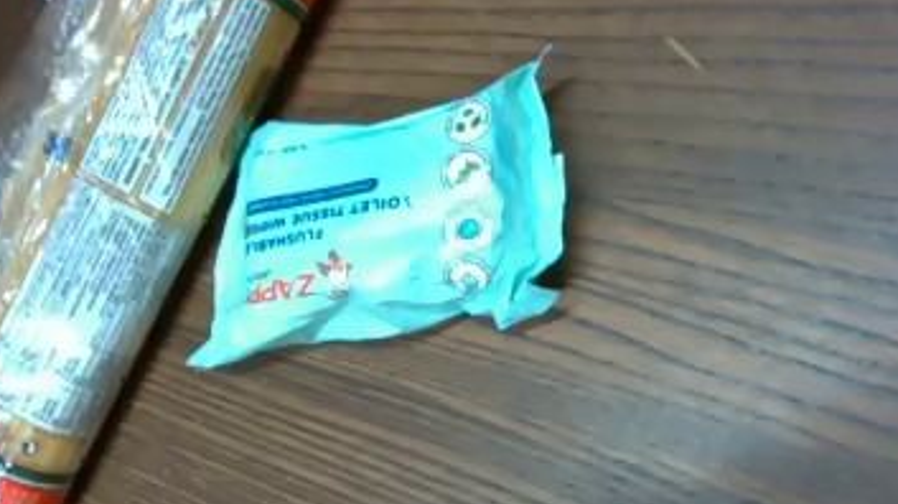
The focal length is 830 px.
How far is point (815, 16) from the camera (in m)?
0.23
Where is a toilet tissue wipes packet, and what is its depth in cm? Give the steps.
Location: (395, 215)
Edges: (356, 125), (385, 337)
Size in pixels = √((385 - 356)² + (337 - 125)²) = 214 px
True size ≈ 6.3 cm
Depth = focal length × true size / size in pixels = 830 × 6.3 / 214 = 24.4 cm
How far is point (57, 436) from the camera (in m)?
0.28
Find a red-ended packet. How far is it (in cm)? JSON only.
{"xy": [171, 24], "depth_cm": 25.5}
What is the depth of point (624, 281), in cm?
24.0
